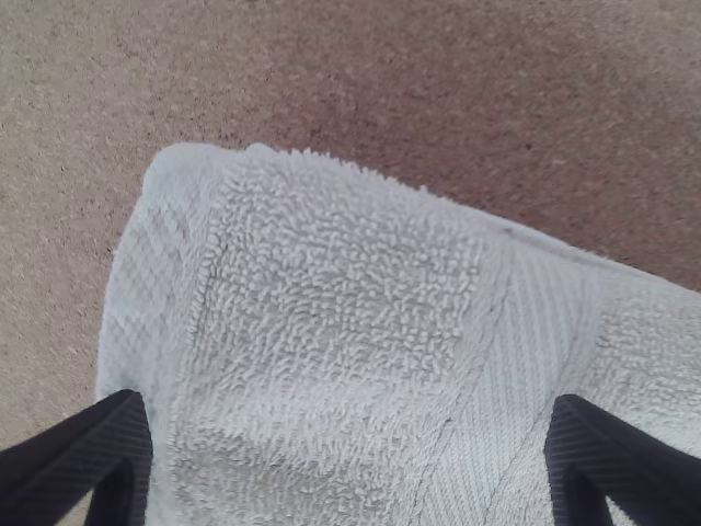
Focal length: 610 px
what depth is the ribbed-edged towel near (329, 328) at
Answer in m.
Approximately 0.127 m.
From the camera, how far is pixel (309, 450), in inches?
Approximately 5.1 in.
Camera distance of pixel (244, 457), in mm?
Approximately 128 mm.
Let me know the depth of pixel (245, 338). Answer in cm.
Approximately 12.4 cm.
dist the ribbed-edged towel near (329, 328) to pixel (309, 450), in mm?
Approximately 28 mm.
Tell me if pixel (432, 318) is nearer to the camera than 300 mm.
Yes.
